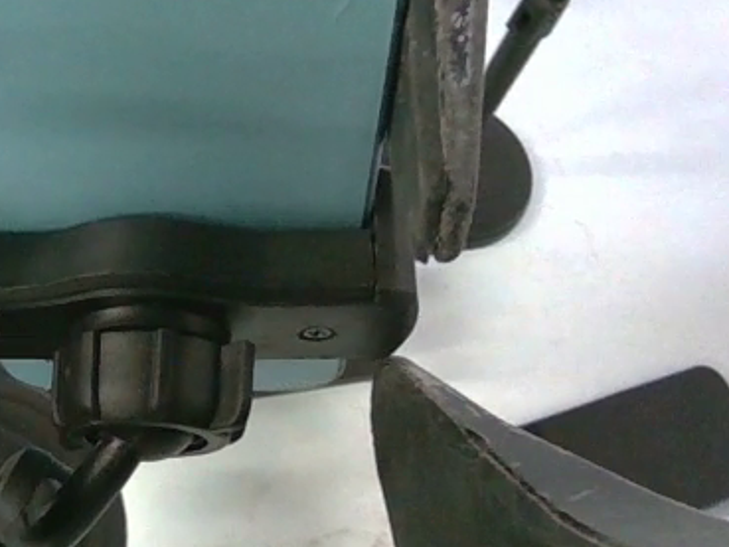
Operator: Distance of the surface at x=123, y=16 from the lens?
[A] 4.6cm [B] 8.3cm [C] 2.6cm [D] 1.4cm
Robot: [B]
Operator: Distance of the surface at x=465, y=200 from the lens?
[A] 6.0cm [B] 8.8cm
Robot: [B]
Operator: Distance of the surface at x=269, y=415 from the lens?
[A] 44.9cm [B] 71.9cm
Robot: [A]
Operator: Distance of the surface at x=259, y=74 from the lens?
[A] 5.6cm [B] 9.1cm
Robot: [B]
Operator: Distance of the surface at x=58, y=91 from the lens?
[A] 9.0cm [B] 2.3cm [C] 4.6cm
Robot: [A]
Operator: Distance of the surface at x=404, y=26 from the lens?
[A] 8.9cm [B] 18.0cm
Robot: [A]
Operator: Let me know the depth of the surface at x=617, y=196.
[A] 108.6cm [B] 59.2cm
Robot: [B]
Operator: How far off is the surface at x=404, y=26 from the surface at x=617, y=196?
[A] 52.7cm [B] 29.6cm
Robot: [A]
